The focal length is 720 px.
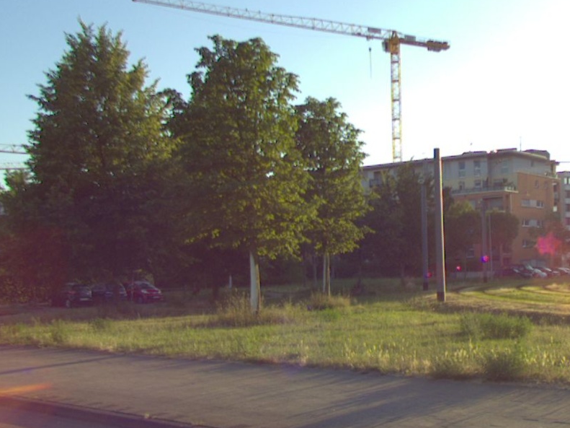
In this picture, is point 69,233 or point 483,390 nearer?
point 483,390

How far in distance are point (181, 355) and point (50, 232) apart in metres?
15.1

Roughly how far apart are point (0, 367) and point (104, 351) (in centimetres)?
207

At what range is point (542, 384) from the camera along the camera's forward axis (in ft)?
26.7

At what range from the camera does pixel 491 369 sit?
8716mm

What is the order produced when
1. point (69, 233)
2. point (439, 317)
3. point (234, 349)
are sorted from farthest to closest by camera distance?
1. point (69, 233)
2. point (439, 317)
3. point (234, 349)

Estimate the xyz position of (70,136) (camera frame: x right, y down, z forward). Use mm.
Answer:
(-7660, -2653, 27212)

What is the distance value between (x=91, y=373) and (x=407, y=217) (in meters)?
40.1

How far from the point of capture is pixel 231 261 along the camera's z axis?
3718cm

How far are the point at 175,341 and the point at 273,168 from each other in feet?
22.9

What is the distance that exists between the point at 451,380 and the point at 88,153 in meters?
20.2

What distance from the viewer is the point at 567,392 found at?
7.55m

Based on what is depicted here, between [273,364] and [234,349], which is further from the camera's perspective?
[234,349]

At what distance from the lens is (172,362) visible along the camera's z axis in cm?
1201

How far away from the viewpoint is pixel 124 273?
2807 cm

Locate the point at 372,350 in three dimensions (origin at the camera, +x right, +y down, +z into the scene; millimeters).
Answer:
(1516, 2278, 12174)

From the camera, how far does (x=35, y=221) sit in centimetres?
2606

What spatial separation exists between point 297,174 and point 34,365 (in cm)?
953

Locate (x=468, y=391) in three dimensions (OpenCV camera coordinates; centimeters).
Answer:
(212, 198, 801)

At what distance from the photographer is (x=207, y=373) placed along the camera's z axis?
420 inches

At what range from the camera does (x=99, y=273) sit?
26.9 m

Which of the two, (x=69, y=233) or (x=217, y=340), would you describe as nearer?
(x=217, y=340)

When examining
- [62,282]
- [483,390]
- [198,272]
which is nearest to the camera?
[483,390]
